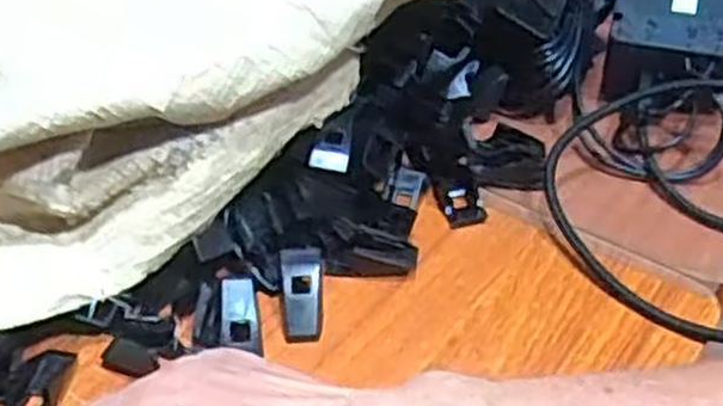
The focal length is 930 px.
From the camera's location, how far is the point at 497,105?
0.514 meters

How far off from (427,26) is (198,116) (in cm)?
18.1

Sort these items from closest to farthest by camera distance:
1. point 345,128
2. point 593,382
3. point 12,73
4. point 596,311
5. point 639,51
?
1. point 593,382
2. point 12,73
3. point 596,311
4. point 345,128
5. point 639,51

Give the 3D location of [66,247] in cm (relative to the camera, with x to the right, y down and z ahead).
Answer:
(-12.0, 1.8, 39.5)

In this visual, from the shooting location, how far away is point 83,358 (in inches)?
15.52

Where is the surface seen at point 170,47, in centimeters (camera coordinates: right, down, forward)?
(-7.5, -6.2, 38.1)

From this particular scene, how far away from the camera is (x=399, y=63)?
20.26 inches

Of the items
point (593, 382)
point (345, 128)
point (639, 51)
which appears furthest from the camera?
point (639, 51)

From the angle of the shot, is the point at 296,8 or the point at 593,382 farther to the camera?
the point at 296,8

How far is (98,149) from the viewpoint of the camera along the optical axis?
1.321ft

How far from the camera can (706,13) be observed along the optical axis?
49.6 cm

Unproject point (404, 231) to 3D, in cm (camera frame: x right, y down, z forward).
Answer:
(2.1, 1.3, 43.6)

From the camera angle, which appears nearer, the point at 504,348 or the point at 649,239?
the point at 504,348

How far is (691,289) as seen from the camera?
409mm

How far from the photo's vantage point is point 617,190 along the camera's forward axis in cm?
46.8

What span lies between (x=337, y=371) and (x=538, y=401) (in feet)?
0.370

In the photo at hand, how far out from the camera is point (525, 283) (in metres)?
0.418

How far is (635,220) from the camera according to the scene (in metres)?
0.450

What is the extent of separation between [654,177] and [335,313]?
0.182 meters

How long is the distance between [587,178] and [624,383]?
18.2cm

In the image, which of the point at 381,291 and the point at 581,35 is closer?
the point at 381,291

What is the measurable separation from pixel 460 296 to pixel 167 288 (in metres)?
0.127

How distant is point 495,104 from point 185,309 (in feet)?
0.682
